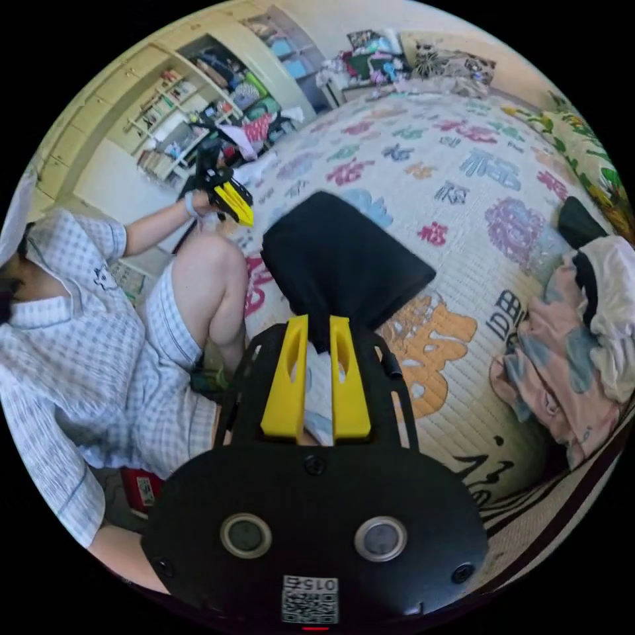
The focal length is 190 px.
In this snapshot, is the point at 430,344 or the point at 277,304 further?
the point at 277,304

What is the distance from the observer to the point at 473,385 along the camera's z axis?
0.427 feet

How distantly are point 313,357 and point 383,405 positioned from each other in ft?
0.486

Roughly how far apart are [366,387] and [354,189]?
32.0 cm

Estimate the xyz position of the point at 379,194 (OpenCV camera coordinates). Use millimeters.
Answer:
(94, -198, 241)

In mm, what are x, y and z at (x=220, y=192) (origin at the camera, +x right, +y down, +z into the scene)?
(-188, -245, 276)

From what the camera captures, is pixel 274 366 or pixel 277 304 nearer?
pixel 274 366

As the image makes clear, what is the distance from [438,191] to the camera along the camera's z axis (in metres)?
0.197

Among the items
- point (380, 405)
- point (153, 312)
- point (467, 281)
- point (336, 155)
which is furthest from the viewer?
point (336, 155)

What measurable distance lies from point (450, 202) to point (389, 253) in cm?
13.1

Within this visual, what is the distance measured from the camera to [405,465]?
42 millimetres

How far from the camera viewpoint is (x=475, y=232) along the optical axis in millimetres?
161

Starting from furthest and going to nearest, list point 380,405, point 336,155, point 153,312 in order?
point 336,155, point 153,312, point 380,405

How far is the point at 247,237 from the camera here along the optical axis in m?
0.375

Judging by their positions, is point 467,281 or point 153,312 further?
point 153,312

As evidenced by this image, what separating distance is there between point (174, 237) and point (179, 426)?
8.470 feet

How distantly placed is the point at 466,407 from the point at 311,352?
0.173 meters

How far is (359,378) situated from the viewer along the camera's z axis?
7.7cm

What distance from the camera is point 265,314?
0.281 metres

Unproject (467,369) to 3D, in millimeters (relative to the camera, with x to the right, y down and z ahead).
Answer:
(139, 45, 137)

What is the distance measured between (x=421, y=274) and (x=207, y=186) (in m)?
0.406

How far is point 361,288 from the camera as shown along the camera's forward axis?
0.196 m

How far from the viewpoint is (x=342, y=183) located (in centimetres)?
28.6
